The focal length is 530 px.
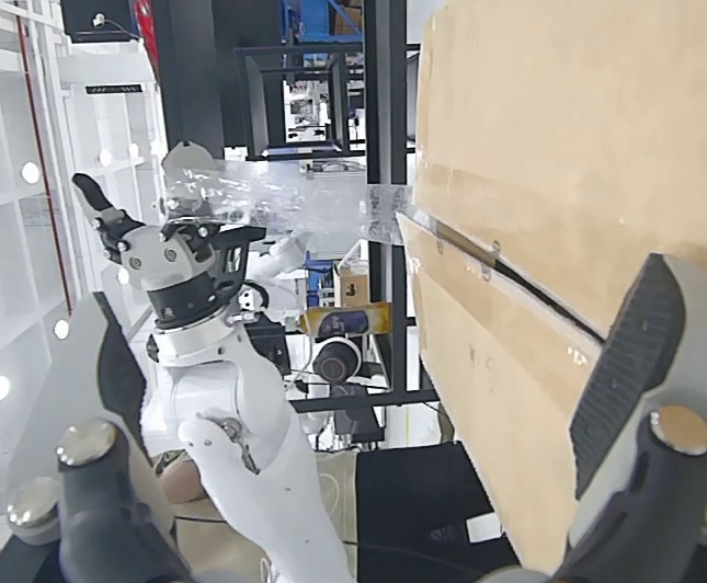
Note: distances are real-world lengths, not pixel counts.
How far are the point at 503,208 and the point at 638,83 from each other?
8.6cm

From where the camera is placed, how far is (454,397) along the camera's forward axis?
296 mm

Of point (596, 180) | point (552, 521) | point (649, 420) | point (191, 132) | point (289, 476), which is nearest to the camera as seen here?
point (649, 420)

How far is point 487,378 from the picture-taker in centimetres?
23.9

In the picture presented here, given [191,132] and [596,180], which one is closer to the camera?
[596,180]

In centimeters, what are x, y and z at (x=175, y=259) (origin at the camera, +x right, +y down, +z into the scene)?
(-15.0, -2.4, 45.8)

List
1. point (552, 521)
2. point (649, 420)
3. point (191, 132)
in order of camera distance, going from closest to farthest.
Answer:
point (649, 420) < point (552, 521) < point (191, 132)

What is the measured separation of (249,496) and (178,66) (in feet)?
1.798

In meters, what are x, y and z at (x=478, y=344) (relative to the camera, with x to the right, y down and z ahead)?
(0.056, 0.026, 0.243)

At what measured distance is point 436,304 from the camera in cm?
31.4

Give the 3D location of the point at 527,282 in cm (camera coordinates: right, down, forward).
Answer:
(6.0, -0.1, 18.3)

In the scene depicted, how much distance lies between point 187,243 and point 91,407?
388 millimetres

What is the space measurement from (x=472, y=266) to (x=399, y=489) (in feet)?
2.156

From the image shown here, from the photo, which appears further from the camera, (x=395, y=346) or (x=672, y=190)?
(x=395, y=346)

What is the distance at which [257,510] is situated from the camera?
499 millimetres

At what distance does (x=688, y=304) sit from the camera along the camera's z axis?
0.083 m

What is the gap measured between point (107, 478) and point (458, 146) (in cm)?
20.6

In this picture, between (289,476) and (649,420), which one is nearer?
(649,420)

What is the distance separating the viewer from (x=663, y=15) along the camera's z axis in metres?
0.099

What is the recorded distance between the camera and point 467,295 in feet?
0.815

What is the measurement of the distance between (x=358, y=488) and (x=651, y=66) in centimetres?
79.5

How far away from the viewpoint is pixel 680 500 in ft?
0.226

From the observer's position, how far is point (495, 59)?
19.1cm
